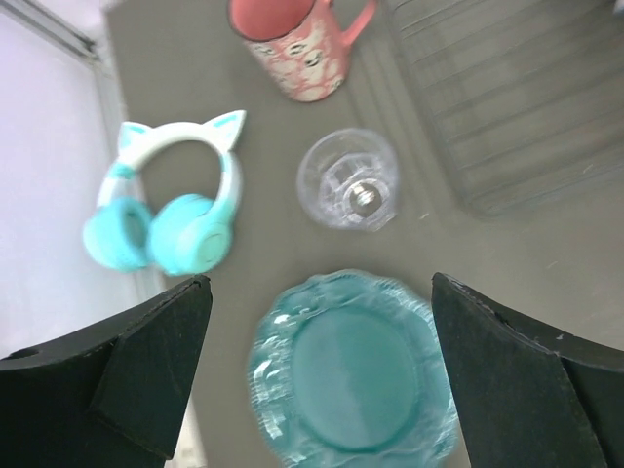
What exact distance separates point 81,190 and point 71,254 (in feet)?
0.326

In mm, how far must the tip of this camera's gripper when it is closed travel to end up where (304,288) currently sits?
232

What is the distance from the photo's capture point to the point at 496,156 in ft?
1.197

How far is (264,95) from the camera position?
457 millimetres

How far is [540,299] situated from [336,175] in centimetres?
21.8

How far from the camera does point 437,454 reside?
0.322m

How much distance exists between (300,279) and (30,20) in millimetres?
531

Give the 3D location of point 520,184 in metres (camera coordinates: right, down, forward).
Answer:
(0.190, -0.047, 0.355)

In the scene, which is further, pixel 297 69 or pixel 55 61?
pixel 55 61

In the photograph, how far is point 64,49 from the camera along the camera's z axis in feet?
1.887

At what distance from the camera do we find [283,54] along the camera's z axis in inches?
13.49

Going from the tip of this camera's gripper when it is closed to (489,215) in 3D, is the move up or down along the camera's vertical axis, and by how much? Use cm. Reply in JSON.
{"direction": "up", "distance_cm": 3.7}

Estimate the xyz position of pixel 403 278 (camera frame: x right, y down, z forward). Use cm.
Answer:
(8.5, 4.3, 37.6)

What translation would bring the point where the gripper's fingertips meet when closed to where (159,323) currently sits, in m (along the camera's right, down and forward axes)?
(-0.044, 0.005, -0.045)

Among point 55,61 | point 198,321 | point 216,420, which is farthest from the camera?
point 55,61

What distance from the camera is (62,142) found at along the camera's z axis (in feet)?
1.684

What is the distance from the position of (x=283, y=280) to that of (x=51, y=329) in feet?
0.849

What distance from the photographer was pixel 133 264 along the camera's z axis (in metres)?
0.421

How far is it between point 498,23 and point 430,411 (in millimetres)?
383

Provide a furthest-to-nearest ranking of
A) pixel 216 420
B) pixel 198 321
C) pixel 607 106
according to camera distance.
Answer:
pixel 216 420 → pixel 607 106 → pixel 198 321

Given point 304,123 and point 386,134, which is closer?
point 386,134

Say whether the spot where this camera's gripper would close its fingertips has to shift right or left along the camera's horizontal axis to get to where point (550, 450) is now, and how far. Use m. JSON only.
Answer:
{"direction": "right", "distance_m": 0.044}

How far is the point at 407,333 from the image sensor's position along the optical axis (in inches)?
13.91

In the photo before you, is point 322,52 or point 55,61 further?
point 55,61

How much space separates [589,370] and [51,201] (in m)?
0.553

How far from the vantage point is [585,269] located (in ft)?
1.078

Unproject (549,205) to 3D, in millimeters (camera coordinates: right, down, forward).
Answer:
(212, -27, 344)
